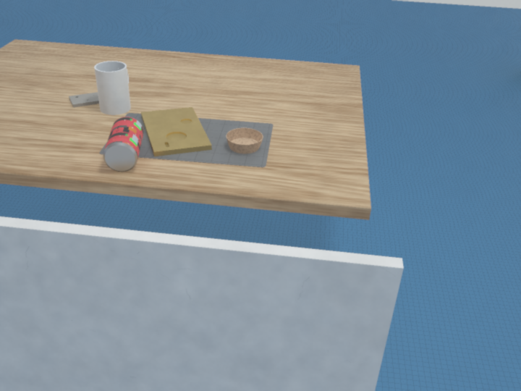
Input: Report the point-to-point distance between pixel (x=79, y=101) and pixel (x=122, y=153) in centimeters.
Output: 36.4cm
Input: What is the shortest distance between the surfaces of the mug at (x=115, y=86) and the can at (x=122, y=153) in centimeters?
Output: 14.8cm
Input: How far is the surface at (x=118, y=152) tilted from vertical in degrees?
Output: 0 deg
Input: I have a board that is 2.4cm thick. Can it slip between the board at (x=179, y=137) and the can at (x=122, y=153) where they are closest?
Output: no
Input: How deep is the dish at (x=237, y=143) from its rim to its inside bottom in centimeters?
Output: 2.1cm
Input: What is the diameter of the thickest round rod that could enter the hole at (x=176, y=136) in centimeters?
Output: 4.5cm
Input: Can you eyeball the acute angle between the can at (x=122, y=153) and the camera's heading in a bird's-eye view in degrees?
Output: 5 deg
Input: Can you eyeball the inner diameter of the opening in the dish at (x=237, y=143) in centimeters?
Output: 7.7cm
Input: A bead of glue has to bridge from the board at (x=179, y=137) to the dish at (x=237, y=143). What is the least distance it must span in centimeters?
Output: 3.4cm
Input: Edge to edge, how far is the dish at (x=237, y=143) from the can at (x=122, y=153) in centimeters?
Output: 17.6cm
